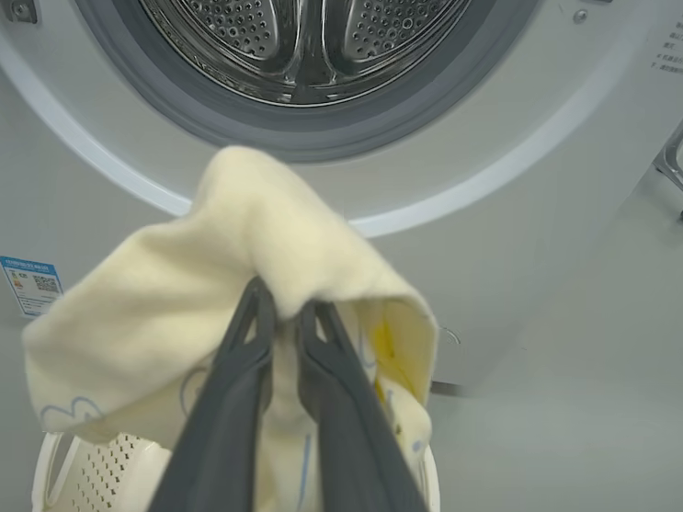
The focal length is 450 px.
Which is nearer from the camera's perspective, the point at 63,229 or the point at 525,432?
the point at 63,229

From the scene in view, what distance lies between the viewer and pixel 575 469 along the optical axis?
57.7 cm

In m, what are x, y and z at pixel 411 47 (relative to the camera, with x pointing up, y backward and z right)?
(0.166, -0.355, 0.056)

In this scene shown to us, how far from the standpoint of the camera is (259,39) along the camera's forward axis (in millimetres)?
395

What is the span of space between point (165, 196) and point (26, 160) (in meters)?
0.126

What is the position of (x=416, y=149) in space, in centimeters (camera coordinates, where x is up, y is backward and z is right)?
(9.0, -38.3, 6.3)

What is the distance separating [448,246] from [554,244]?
9.3 centimetres

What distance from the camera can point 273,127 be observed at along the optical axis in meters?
0.374

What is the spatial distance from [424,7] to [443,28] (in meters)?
0.026

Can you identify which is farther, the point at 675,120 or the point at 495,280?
the point at 495,280

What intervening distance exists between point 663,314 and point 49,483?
890 mm

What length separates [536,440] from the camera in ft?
1.942

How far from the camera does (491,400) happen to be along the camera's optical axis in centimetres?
61.8

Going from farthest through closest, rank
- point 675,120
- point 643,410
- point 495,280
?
point 643,410 > point 495,280 > point 675,120

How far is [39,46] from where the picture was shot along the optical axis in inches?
12.04

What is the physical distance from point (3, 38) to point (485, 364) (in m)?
0.592

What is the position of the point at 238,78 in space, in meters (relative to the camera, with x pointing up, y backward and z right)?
(0.162, -0.392, -0.093)

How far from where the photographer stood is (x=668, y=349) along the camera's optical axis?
2.457ft

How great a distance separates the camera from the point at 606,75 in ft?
1.056

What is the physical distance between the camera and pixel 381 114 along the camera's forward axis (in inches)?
14.09

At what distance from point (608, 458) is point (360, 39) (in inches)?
22.42

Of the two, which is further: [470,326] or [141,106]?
[470,326]

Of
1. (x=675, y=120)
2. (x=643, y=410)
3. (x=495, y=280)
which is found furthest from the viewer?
(x=643, y=410)
